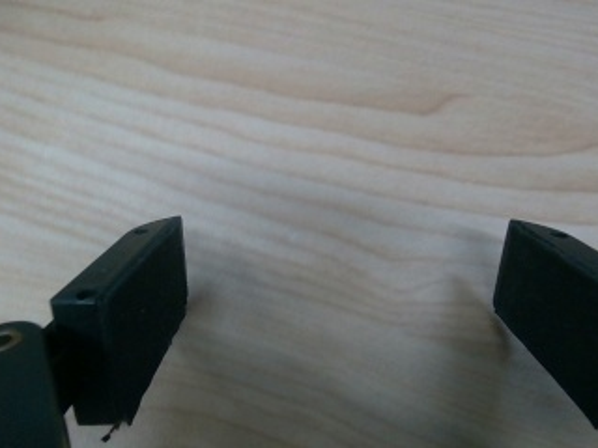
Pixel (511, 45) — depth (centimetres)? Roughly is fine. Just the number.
15

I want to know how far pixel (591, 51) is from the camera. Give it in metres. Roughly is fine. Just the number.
0.15

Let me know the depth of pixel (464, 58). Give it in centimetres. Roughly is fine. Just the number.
15

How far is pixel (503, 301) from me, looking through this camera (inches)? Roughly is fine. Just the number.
4

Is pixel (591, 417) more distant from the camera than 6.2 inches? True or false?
false

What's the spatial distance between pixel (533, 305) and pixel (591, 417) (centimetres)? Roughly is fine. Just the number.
2

